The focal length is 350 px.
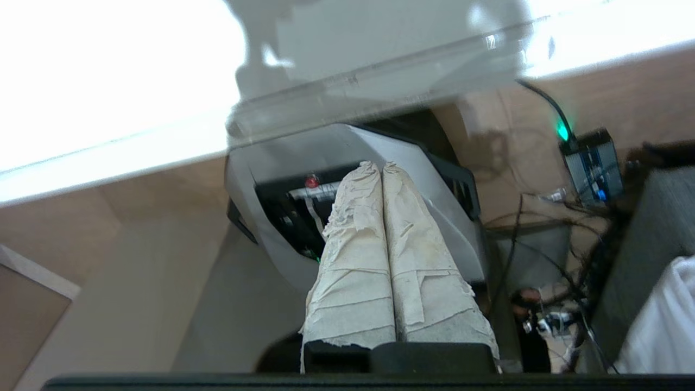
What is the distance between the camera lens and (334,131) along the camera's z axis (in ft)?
1.93

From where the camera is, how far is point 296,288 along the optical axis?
107.4cm

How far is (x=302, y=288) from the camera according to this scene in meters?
1.06
